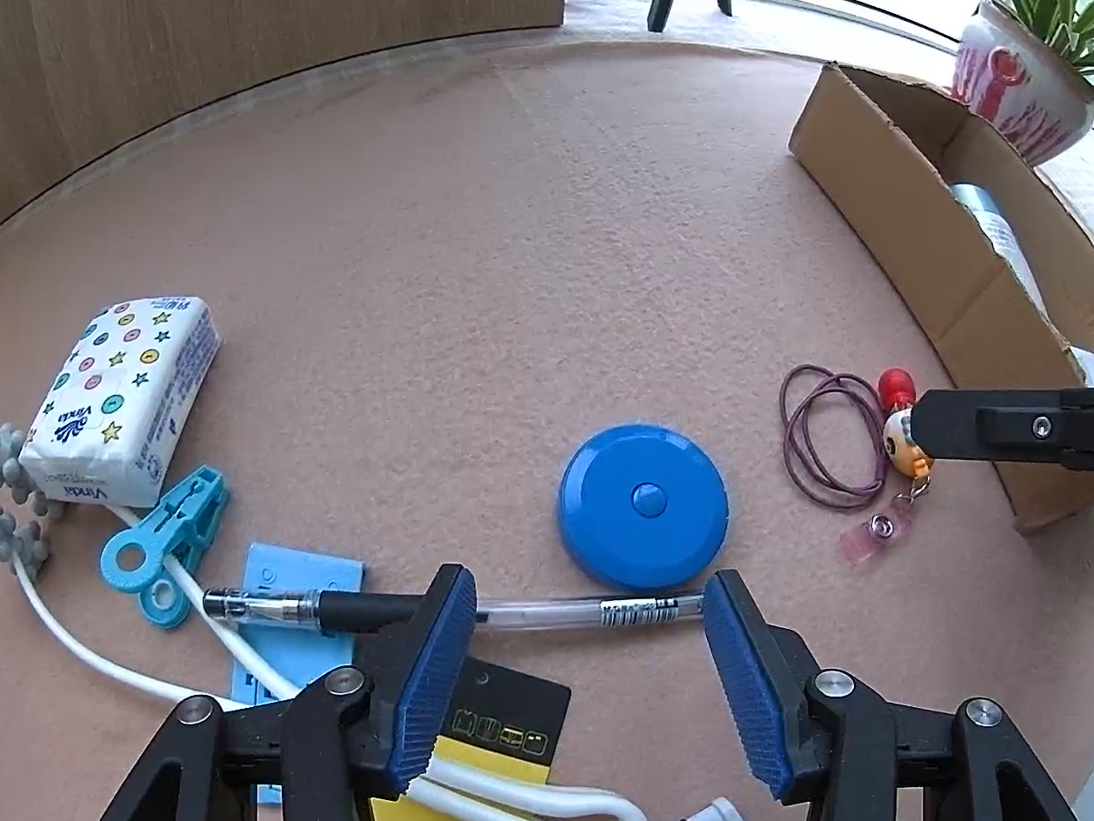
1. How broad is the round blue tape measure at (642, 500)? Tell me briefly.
The round blue tape measure at (642, 500) measures 4.9 cm across.
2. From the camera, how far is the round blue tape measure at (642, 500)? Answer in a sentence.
Seen from the camera, the round blue tape measure at (642, 500) lies at a depth of 14.8 cm.
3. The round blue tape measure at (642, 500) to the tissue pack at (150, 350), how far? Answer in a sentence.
The real-world distance between the round blue tape measure at (642, 500) and the tissue pack at (150, 350) is approximately 16.1 cm.
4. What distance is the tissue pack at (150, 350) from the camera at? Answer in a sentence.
From the viewpoint of this photo, the tissue pack at (150, 350) is 12.4 cm away.
